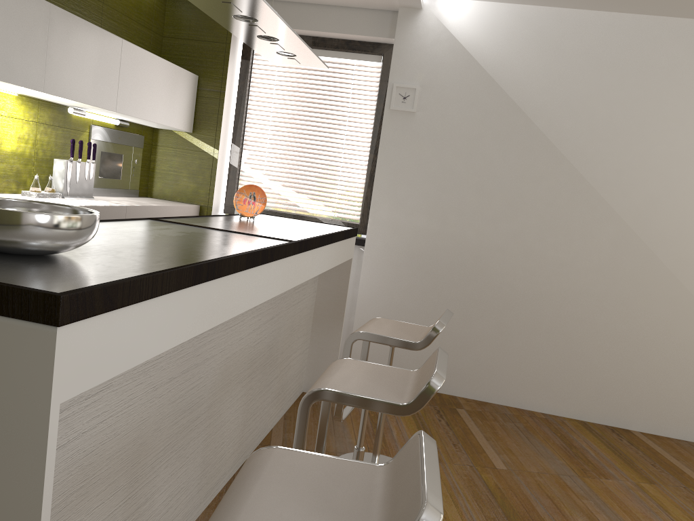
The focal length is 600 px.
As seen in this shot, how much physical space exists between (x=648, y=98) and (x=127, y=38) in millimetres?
3555

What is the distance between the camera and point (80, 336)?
106 cm

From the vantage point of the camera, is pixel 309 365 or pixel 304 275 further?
pixel 309 365

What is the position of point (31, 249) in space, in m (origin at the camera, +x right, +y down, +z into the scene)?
(-0.66, -0.02, 1.27)

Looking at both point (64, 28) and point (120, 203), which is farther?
point (120, 203)

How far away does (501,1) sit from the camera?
4.04 m

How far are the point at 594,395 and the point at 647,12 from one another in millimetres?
2565

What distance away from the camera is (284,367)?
11.2 feet

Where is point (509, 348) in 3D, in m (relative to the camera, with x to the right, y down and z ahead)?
(1.16, 0.62, 4.26)

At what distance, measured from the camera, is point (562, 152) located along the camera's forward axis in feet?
13.4

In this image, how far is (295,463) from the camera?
136 cm

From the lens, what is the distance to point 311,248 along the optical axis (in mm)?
2673

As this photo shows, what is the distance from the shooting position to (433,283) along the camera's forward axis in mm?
4320

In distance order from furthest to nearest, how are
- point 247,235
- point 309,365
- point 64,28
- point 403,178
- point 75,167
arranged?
point 403,178
point 309,365
point 75,167
point 64,28
point 247,235

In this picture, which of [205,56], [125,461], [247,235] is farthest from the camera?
[205,56]

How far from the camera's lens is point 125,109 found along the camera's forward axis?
3.70 metres

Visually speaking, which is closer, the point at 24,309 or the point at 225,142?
the point at 24,309

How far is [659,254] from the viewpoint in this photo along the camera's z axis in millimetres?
4028

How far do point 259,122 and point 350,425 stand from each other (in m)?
2.50

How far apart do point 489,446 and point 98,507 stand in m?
2.47

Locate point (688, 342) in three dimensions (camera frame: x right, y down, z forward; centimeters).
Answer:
(230, 55, 404)

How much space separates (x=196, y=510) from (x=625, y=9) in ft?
12.6

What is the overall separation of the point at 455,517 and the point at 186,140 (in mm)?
3366
